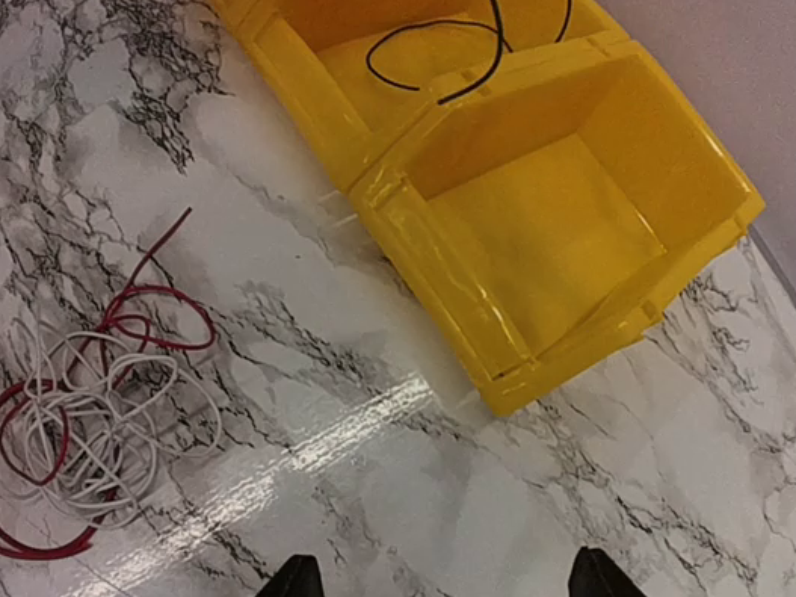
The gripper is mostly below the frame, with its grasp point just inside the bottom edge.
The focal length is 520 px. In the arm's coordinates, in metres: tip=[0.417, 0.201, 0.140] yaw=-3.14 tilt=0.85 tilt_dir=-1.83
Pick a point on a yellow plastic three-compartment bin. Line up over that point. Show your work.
Yellow plastic three-compartment bin: pixel (544, 207)
Spot straight below the gripper: (361, 538)
Offset right in the image: about 0.095 m
Offset up in the image: about 0.174 m
Image right, in the arm's axes = (cos(yaw), sin(yaw)) = (cos(-3.14), sin(-3.14)) = (-1.000, -0.002)
Image up, in the arm's axes = (-sin(yaw), cos(yaw)) = (0.002, -1.000)
Move = offset right * image right + offset up * image up = 0.095 * (-1.000, -0.002) + 0.174 * (0.002, -1.000) = (-0.095, -0.174) m
Goal = tip + move = (0.417, 0.201) + (-0.095, -0.174) = (0.322, 0.027) m
Distance to move = sqrt((-0.095)^2 + (-0.174)^2) = 0.198 m
Lined up already (within 0.02 m)? 0.198 >= 0.02, so no
